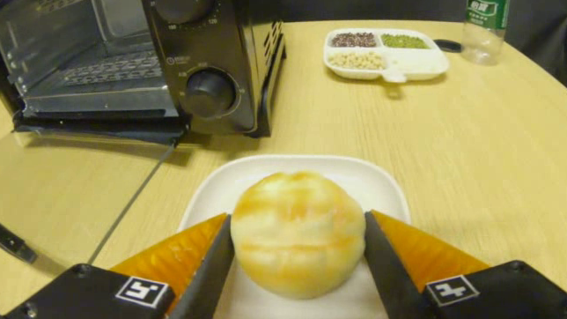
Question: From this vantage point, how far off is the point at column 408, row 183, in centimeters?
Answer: ~19.0 cm

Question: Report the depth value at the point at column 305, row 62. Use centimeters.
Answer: ~34.3 cm

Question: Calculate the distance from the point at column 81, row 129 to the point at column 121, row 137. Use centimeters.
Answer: ~6.4 cm

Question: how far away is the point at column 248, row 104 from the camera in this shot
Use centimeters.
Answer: ~20.6 cm

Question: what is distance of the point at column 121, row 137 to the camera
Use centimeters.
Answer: ~23.6 cm

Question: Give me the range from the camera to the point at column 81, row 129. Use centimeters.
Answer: ~24.4 cm

